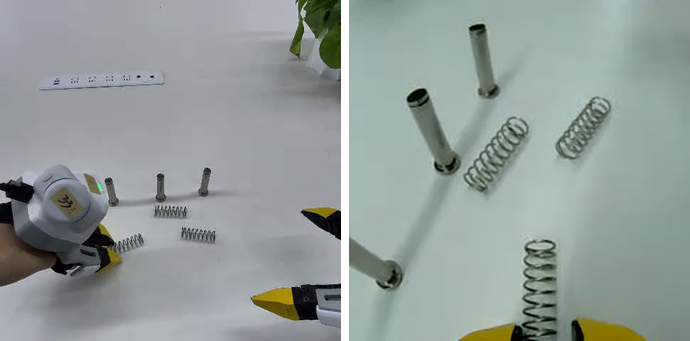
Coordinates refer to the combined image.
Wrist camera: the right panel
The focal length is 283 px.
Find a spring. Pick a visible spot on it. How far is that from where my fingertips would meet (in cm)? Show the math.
Where the fingertips would meet: pixel (550, 326), depth ≈ 11.6 cm
Spring: pixel (538, 289), depth ≈ 13.6 cm
Ahead = object depth − fingertip depth = 13.6 − 11.6 = 2.0 cm
Right of the fingertips ≈ -0.6 cm
Down from the fingertips ≈ -1.1 cm
Total distance = √(ahead² + right² + down²) = √(2.0² + (-0.6)² + (-1.1)²) = 2.4 cm
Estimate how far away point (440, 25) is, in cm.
29.5
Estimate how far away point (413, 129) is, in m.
0.196
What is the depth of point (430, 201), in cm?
16.3
